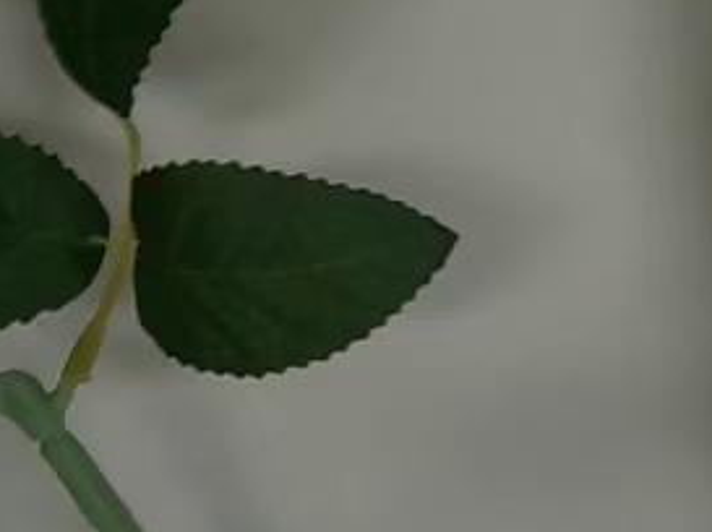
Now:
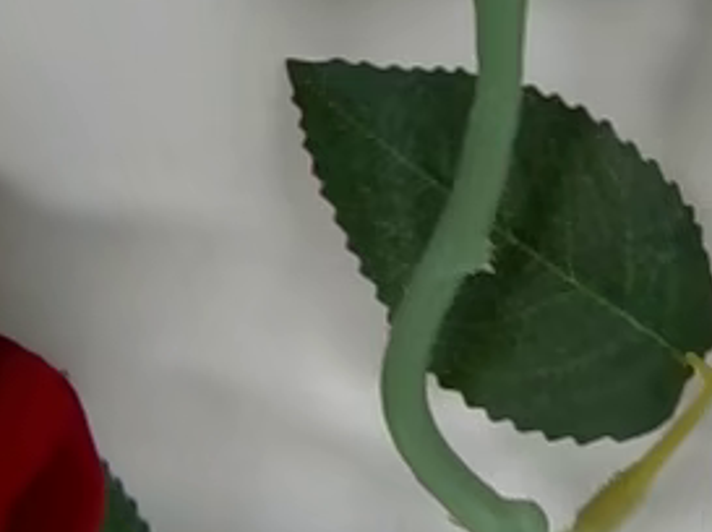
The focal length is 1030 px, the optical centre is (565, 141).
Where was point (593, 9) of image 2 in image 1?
out of view
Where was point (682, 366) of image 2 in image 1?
[89, 247]
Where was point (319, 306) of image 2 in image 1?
out of view
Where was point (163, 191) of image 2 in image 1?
out of view
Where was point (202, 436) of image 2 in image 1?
out of view
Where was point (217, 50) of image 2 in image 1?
out of view
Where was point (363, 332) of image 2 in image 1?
out of view
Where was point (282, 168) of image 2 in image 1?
out of view
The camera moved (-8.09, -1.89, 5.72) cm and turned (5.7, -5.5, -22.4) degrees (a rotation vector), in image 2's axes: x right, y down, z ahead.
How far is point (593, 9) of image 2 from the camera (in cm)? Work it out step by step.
In image 1: out of view, so can't triangulate
Depth ≈ 11.8 cm
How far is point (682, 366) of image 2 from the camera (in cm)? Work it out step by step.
In image 1: (89, 247)
Lens distortion: small
Without the rotation = (89, 247) rotated by (-5.7, 5.5, 22.4) degrees = (176, 177)
Shift in x = 176 − 682 = -506 px
Pixels from centre = 176 − 565 = -389 px
Depth = (focal length × move right − pixels from centre × move ahead) ÷ shift = (1030 × (-8.09) − (-389) × 5.72) ÷ (-506) = (-8332.7 − (-2225.08)) ÷ (-506) = -6107.62 ÷ (-506) = 12.1 cm
